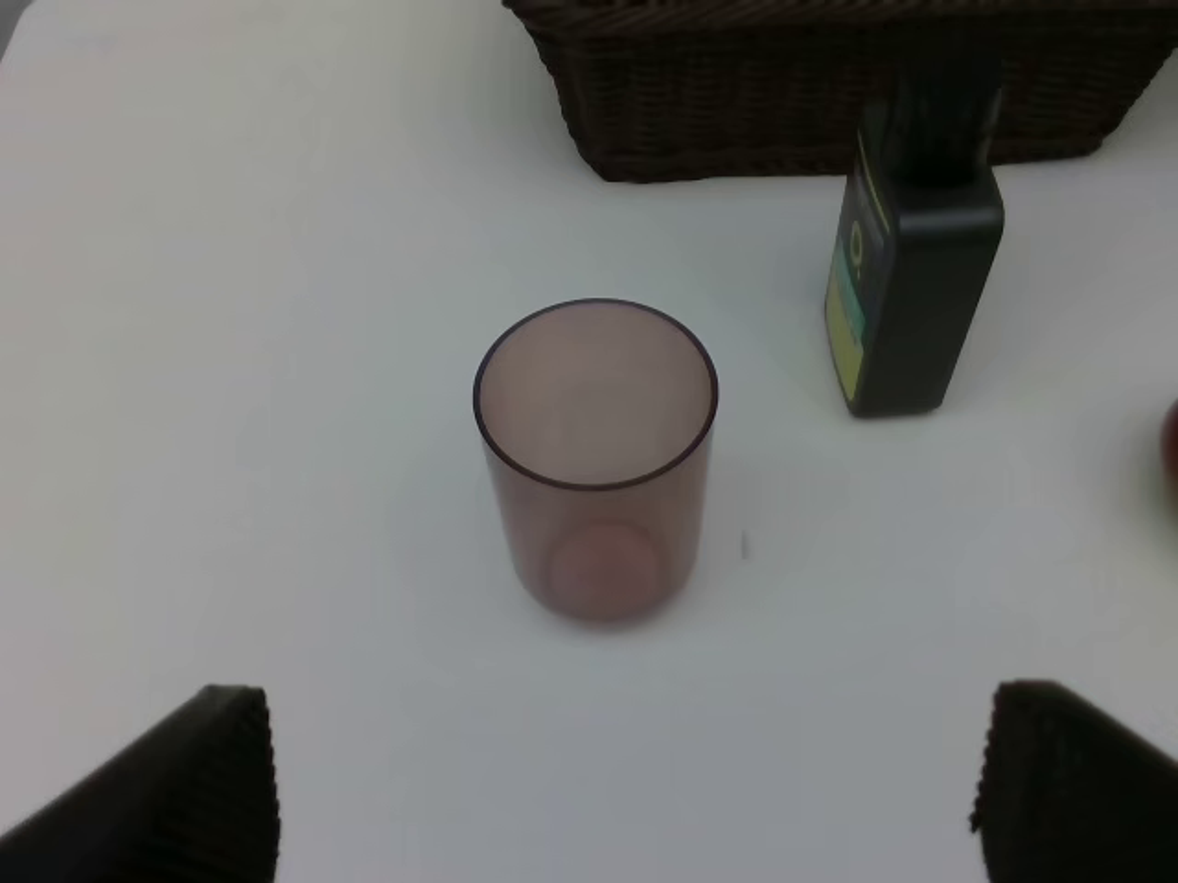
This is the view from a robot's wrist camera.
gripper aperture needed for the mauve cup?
about 6.8 cm
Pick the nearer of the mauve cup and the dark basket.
the mauve cup
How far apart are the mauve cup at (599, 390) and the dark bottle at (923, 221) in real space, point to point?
about 11.6 cm
